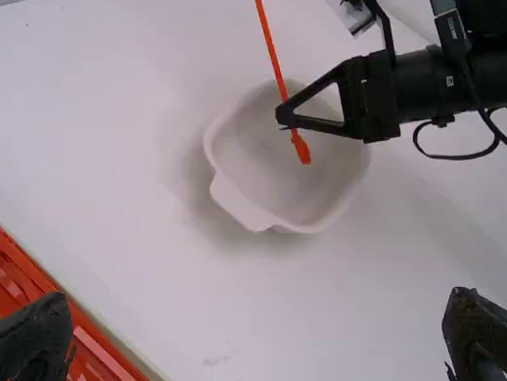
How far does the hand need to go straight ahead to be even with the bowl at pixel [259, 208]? 7.7in.
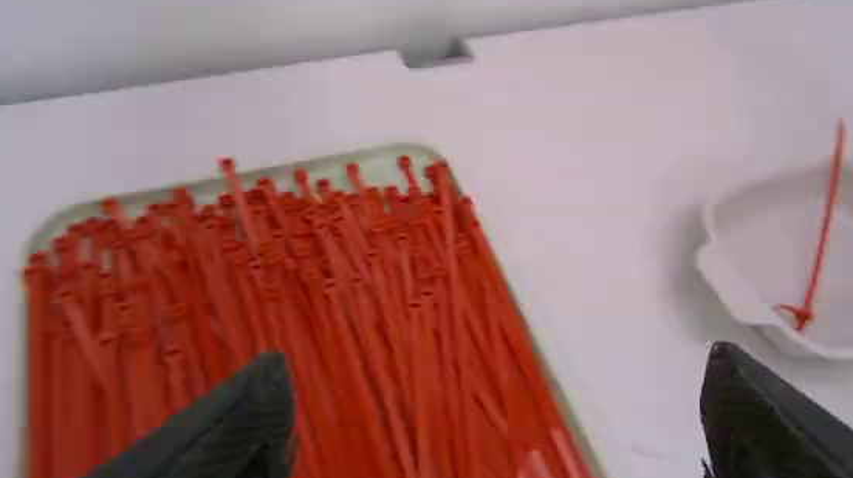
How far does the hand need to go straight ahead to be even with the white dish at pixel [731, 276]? 9.5in.
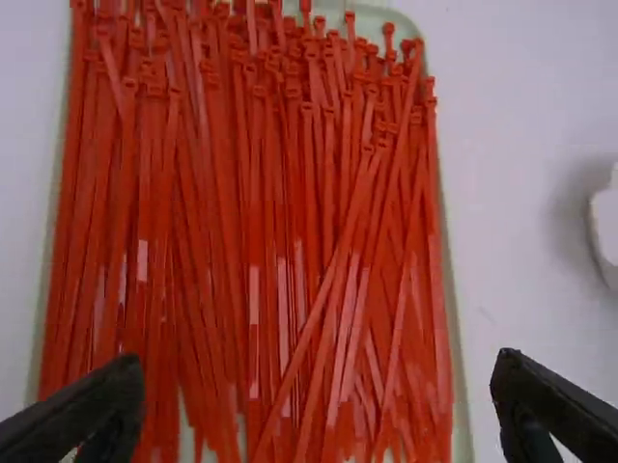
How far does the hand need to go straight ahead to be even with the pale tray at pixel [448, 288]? 6.5in.
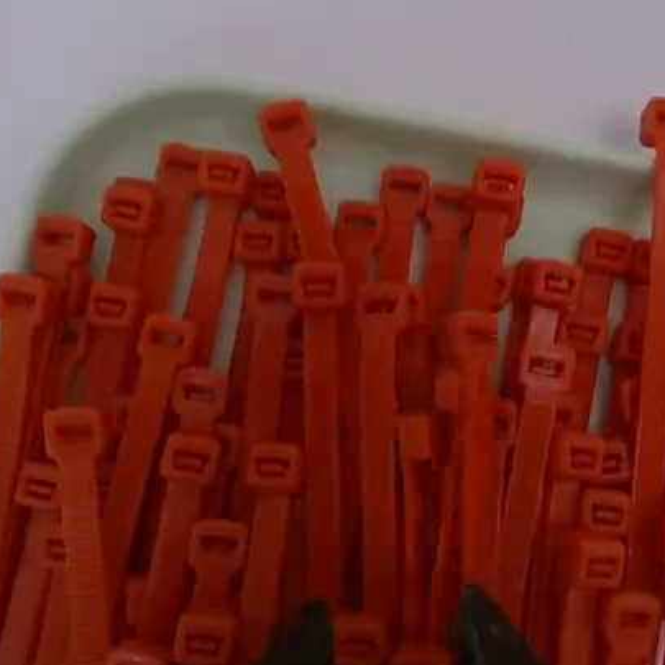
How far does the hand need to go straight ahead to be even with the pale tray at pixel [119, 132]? 2.5in.
